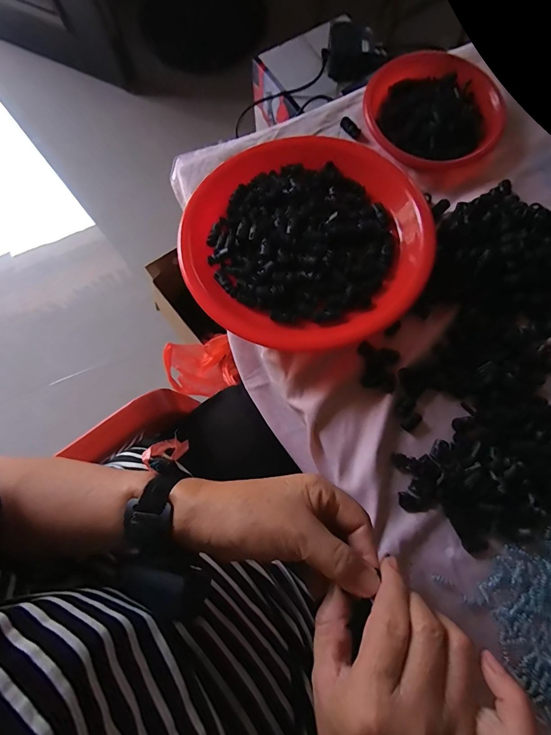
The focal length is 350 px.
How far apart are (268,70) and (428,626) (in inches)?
32.30

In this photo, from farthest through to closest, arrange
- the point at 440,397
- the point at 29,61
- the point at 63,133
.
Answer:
the point at 63,133 > the point at 29,61 > the point at 440,397

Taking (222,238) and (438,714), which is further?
(222,238)

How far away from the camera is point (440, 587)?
1.042ft

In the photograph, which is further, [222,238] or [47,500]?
[222,238]

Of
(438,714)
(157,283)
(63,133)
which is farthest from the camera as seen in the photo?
(63,133)

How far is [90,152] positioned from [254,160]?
3.672ft

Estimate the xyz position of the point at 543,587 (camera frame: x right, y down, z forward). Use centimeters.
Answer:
(24.2, 19.9, 31.5)

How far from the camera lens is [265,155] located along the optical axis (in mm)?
402

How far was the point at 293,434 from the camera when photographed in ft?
1.359

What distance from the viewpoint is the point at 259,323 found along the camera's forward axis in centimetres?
35.0

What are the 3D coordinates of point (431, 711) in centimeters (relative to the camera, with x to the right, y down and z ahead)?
(8.2, 18.1, 18.4)

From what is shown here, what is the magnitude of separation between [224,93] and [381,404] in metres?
1.219

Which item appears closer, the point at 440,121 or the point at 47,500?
the point at 47,500

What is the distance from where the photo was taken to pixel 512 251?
1.193 ft

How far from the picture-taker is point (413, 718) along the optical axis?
0.183 metres

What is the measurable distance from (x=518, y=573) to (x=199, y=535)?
29.4 centimetres

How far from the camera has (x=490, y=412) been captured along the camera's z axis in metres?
0.342

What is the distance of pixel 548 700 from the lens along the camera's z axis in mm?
297

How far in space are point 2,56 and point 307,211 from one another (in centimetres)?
128.5

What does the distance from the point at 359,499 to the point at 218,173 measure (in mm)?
380

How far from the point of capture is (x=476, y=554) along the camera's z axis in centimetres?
32.4

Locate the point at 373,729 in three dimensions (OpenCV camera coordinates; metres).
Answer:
(0.051, 0.188, 0.182)
